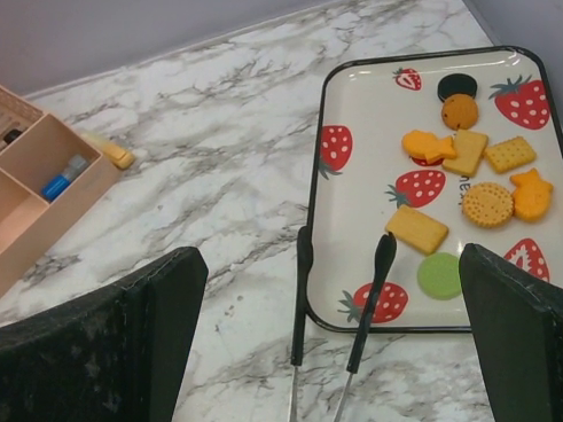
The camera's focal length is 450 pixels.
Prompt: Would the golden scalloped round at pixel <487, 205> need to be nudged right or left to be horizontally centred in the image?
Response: Left

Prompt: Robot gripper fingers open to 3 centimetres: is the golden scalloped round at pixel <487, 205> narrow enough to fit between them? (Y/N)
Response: N

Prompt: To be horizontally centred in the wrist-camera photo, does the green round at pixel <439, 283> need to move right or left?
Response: Left

